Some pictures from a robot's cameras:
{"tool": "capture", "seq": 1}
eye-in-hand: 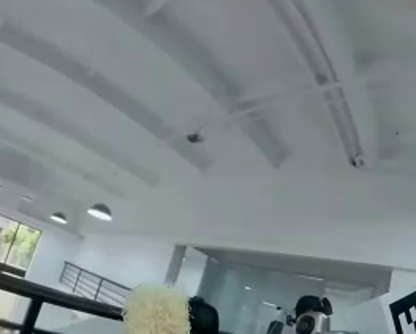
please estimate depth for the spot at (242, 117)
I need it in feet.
It's 12 feet away.
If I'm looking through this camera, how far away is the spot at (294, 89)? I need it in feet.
10 feet.
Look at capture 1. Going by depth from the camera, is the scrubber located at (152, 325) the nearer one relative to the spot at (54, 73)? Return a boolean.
true
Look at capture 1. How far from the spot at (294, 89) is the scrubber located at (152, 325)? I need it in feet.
~11 feet
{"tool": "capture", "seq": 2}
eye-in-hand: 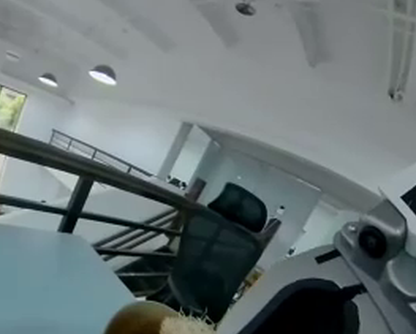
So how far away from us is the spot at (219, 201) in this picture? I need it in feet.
I'd estimate 4 feet.
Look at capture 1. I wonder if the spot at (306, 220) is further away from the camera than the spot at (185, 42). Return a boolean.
true
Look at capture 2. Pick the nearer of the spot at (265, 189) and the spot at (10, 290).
The spot at (10, 290), by the look of it.
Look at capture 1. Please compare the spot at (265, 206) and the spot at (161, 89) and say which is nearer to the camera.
The spot at (161, 89) is closer to the camera.
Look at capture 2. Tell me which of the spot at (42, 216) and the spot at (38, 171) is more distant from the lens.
The more distant is the spot at (38, 171).
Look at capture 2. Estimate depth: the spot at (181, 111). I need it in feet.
It's about 16 feet away.
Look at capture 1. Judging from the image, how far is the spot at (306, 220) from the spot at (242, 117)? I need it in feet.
My estimate is 5 feet.
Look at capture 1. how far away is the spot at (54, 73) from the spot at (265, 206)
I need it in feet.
Around 13 feet.
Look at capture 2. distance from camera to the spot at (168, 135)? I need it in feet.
It's about 16 feet away.
